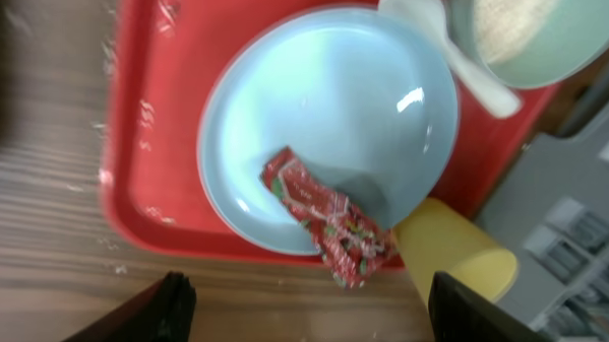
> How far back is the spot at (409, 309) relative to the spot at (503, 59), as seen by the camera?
Approximately 0.172 m
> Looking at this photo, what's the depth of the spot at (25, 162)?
Approximately 0.205 m
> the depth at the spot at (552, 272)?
Approximately 0.270 m
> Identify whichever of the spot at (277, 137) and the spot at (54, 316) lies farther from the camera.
The spot at (54, 316)
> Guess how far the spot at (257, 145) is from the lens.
Approximately 0.228 m
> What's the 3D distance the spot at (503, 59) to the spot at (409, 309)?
Approximately 0.302 m
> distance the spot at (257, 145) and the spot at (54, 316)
Approximately 0.226 m
